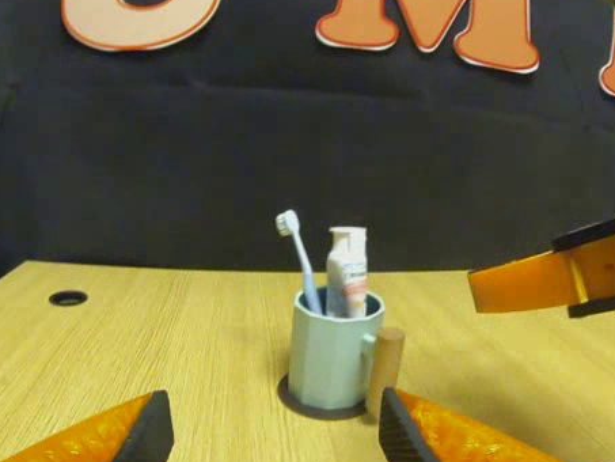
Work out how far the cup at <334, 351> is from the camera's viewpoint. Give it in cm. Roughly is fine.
36 centimeters

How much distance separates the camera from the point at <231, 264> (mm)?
726 millimeters

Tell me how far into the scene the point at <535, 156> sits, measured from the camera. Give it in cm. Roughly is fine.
71 centimeters

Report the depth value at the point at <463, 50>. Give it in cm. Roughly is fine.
62 centimeters

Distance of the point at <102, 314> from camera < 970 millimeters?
Yes

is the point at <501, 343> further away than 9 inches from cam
Yes

